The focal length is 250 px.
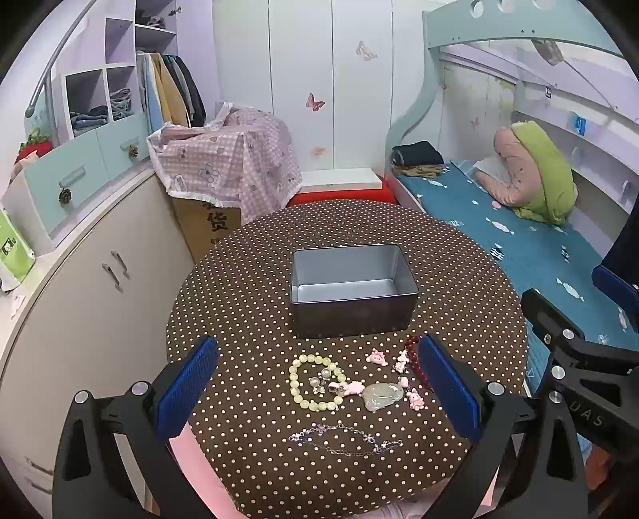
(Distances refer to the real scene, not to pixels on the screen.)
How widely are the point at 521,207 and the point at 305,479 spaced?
161.7cm

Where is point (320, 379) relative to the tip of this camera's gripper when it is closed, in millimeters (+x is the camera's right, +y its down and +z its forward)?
(0, 91, 128)

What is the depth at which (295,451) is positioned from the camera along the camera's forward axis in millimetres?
196

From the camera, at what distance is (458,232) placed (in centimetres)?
46.3

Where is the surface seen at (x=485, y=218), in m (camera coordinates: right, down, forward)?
(0.852, -0.256, 1.056)

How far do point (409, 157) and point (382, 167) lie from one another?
0.33m

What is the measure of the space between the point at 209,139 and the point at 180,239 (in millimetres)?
550

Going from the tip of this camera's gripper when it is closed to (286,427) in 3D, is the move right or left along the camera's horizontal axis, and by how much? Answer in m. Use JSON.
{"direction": "left", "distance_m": 0.035}

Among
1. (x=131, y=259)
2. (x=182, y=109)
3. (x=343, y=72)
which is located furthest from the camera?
(x=343, y=72)

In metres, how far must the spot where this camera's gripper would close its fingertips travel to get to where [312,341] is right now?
0.18

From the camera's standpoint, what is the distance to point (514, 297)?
31.5 cm

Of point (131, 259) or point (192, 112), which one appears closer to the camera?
point (131, 259)

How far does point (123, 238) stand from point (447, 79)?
2120 millimetres

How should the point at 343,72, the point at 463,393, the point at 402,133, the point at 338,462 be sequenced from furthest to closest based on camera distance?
the point at 402,133
the point at 343,72
the point at 338,462
the point at 463,393

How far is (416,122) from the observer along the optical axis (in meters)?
1.44

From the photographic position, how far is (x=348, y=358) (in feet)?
0.92

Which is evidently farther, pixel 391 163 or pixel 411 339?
pixel 391 163

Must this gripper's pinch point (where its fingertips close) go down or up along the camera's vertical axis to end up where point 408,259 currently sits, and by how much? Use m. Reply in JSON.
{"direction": "up", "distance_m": 0.050}

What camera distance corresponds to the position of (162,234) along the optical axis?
963mm

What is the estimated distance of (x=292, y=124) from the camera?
4.832 feet

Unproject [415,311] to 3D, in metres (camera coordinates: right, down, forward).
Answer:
(0.133, 0.061, 0.323)

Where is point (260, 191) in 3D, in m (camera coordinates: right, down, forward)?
(-0.248, -0.318, 0.977)

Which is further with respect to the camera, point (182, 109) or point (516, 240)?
point (182, 109)

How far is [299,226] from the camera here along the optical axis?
507mm

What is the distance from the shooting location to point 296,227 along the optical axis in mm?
501

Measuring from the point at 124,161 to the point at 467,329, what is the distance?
4.165ft

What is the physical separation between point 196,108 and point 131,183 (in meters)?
0.71
